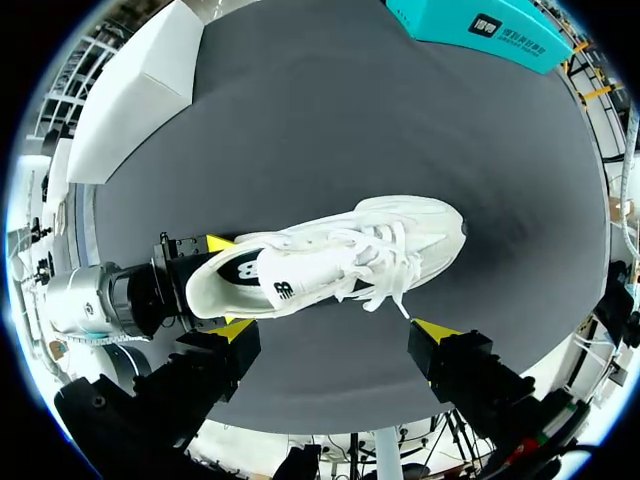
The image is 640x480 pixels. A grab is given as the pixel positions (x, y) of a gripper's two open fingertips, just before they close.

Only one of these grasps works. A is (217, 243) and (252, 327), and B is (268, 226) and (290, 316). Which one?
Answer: B

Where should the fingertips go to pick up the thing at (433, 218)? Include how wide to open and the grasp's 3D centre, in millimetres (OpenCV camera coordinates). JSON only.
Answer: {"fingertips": [[325, 210], [352, 306]], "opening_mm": 90, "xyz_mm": [4, 13, 183]}

